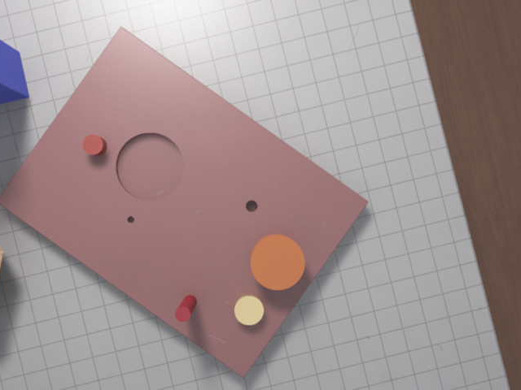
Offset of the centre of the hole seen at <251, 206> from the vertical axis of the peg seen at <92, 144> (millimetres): 112 mm
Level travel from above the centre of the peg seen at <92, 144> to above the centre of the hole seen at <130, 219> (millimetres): 55 mm
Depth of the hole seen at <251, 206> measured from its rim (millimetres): 8 mm
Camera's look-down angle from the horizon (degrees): 89 deg
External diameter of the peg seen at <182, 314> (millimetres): 9 mm
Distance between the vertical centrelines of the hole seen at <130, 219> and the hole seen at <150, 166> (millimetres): 38 mm
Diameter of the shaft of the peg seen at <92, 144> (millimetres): 13 mm
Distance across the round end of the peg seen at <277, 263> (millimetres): 35 mm
